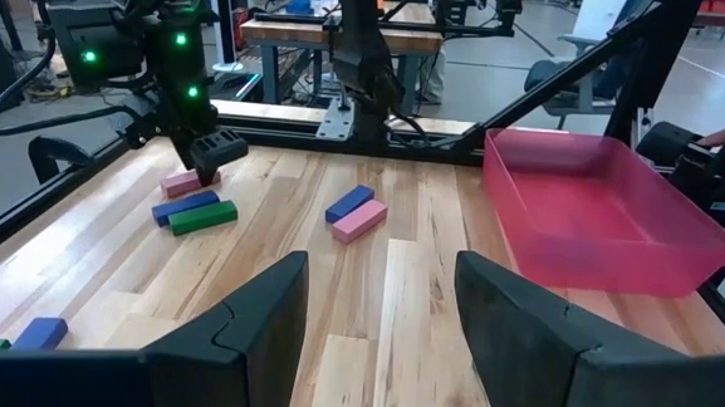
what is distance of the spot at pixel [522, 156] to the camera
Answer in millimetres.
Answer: Approx. 608 mm.
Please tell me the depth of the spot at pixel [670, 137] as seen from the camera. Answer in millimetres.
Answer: Approx. 546 mm.
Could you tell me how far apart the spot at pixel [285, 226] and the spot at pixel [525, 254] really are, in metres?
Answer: Approx. 0.263 m.
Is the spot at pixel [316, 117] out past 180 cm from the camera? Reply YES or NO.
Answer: NO.
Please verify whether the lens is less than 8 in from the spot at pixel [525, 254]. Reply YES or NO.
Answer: NO.
